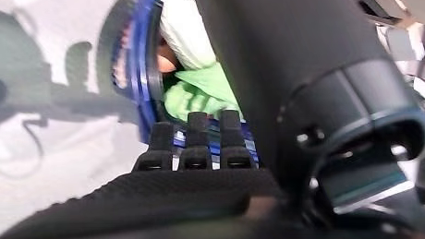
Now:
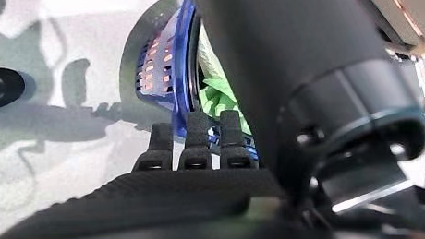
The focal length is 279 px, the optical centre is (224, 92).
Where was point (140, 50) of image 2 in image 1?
[114, 41]
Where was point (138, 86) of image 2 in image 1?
[113, 80]
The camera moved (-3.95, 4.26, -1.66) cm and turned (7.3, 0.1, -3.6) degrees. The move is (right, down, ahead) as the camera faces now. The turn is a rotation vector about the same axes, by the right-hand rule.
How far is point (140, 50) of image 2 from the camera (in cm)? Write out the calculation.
Match in image 1: (114, 41)
Lens distortion: small
Without the rotation = (114, 41) rotated by (-7.3, -0.1, 3.6) degrees = (118, 70)
Parallax in x = 118 - 140 = -22 px
Pixels from centre = 118 - 224 = -106 px
Depth = (focal length × move right - pixels from centre × move ahead) / parallax = (279 × (-3.95) - (-106) × (-1.66)) / (-22) = (-1102.05 - 175.96) / (-22) = -1278.01 / (-22) = 58.1 cm
